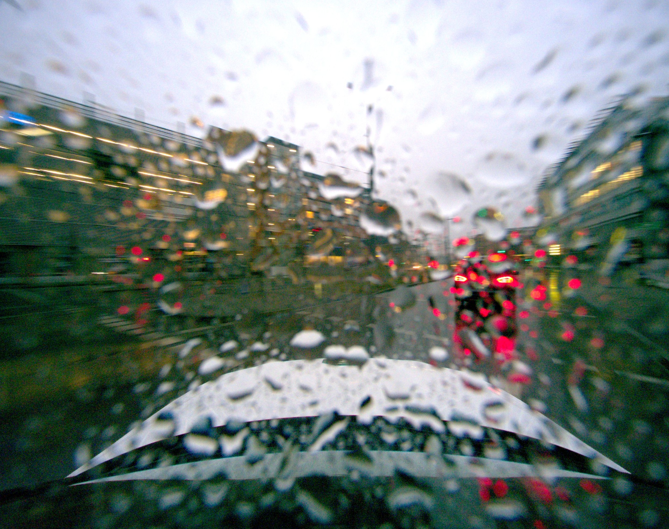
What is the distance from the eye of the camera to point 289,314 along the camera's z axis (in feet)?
25.7

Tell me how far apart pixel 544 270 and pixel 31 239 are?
93.8 meters

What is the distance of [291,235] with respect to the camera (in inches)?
555

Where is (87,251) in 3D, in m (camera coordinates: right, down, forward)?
(-32.56, -1.44, 32.31)

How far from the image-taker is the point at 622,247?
128 ft

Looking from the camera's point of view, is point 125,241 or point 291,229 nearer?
point 291,229

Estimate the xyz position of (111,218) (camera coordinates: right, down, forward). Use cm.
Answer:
(-3190, -613, 3511)

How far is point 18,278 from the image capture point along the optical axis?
30.1 metres

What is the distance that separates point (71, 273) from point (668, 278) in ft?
179

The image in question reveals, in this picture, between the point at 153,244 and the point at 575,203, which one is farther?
the point at 575,203

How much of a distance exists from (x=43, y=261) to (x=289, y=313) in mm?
42453

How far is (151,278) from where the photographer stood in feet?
126

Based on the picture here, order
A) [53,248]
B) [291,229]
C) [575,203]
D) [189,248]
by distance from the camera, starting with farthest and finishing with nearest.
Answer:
[575,203] > [53,248] > [189,248] > [291,229]

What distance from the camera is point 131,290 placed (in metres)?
16.5

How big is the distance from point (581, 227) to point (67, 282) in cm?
8656

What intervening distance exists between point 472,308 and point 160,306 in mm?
10576

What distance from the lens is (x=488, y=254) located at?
787 cm

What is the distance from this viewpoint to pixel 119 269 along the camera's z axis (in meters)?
36.0

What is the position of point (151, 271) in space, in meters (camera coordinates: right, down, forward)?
(-30.05, 1.27, 40.06)

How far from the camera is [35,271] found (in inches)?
1212

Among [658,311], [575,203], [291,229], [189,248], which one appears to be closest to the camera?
[658,311]

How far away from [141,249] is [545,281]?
84.3 metres

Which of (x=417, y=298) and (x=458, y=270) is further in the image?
(x=417, y=298)
